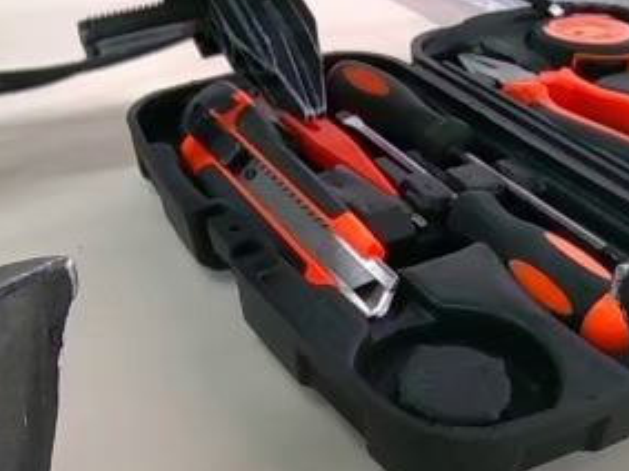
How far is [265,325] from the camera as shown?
0.288 metres

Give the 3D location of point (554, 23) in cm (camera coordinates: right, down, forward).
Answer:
(12.6, -11.1, 47.0)

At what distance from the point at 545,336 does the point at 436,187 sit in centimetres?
8.9

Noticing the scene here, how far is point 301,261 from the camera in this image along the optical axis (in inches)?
11.83

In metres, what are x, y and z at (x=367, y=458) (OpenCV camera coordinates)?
(0.016, 0.064, 0.254)

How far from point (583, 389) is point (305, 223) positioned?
4.51 inches

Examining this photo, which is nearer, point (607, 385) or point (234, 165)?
point (607, 385)

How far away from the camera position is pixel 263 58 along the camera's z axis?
0.312m

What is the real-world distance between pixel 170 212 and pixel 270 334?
0.083m

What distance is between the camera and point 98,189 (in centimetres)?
38.0

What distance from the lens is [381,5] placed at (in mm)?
577

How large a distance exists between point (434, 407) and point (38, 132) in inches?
10.24

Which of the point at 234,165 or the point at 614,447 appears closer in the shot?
the point at 614,447

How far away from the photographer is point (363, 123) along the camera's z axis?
0.395 m

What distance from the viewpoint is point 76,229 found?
35.4 cm

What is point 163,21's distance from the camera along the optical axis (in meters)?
0.334

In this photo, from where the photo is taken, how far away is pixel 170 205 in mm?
340

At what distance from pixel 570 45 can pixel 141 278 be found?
24.7 centimetres

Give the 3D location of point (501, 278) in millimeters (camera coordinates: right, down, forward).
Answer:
(61, 14, 292)

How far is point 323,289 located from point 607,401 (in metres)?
0.093
